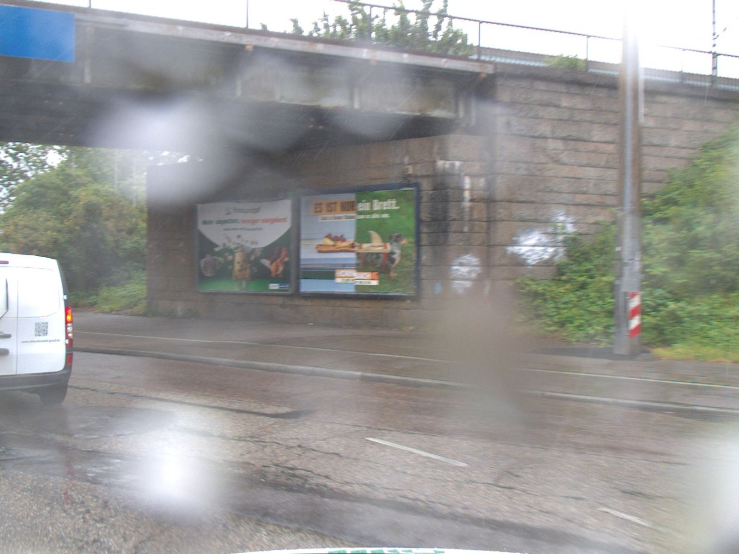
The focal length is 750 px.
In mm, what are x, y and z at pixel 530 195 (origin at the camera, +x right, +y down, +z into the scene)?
(4001, -1938, 18700)

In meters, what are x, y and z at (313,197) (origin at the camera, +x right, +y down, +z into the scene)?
(-1.52, -2.06, 20.33)

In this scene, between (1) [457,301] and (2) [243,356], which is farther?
(1) [457,301]

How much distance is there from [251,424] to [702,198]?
47.7ft

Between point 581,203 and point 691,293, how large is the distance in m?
3.88

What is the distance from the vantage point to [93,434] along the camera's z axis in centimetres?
832

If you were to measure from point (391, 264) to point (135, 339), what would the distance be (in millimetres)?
6509

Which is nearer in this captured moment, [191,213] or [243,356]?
[243,356]

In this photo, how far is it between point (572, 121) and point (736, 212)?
453cm

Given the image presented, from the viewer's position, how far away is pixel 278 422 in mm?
8160

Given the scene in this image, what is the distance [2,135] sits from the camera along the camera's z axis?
71.9 ft

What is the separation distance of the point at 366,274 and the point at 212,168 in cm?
630

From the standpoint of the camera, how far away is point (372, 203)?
63.5 feet

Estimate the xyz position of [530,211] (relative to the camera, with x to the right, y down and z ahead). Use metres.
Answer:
(4.02, -1.57, 18.73)

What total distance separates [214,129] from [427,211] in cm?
627

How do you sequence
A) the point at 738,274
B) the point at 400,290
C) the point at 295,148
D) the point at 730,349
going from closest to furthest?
the point at 730,349
the point at 738,274
the point at 400,290
the point at 295,148

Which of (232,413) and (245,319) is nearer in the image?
(232,413)

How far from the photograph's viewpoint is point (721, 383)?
37.0ft

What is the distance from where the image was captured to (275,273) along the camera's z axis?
21006 millimetres

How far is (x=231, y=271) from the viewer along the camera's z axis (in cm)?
2190

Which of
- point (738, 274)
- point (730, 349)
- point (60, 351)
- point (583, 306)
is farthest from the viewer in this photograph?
point (583, 306)

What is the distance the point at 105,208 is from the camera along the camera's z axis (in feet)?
97.5

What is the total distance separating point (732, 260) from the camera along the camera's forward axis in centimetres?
1629
